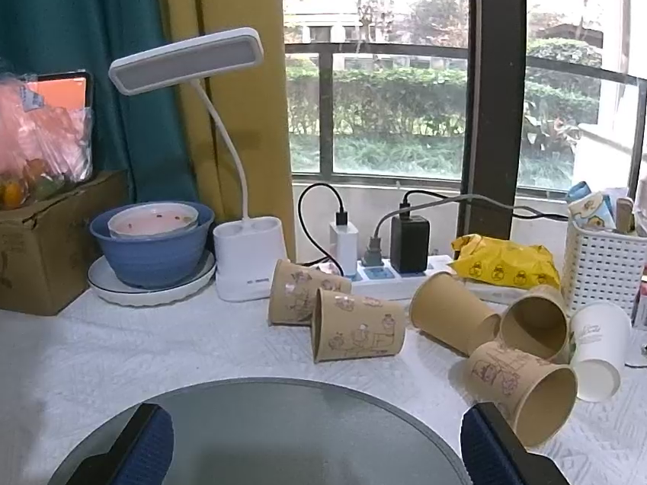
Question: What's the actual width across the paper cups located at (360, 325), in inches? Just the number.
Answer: 2.4

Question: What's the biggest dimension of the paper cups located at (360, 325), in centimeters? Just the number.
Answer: 9.1

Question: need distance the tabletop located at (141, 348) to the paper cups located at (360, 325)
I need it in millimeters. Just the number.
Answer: 234

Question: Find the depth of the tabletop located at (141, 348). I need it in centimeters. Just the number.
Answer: 47.8

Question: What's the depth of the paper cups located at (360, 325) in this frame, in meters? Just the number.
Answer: 0.438

